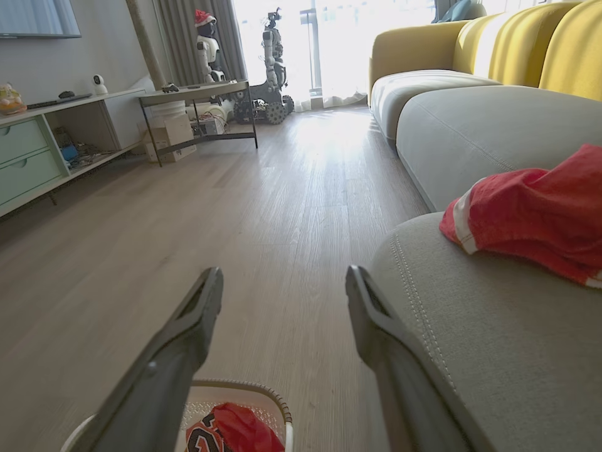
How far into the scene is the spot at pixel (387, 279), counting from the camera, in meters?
~0.42 m
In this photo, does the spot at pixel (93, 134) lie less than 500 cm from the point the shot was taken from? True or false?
true
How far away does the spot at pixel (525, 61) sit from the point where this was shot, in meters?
~1.54 m
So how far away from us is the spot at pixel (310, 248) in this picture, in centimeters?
~109 cm
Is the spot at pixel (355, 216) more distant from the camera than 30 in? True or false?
true
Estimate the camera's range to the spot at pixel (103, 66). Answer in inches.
~94 in
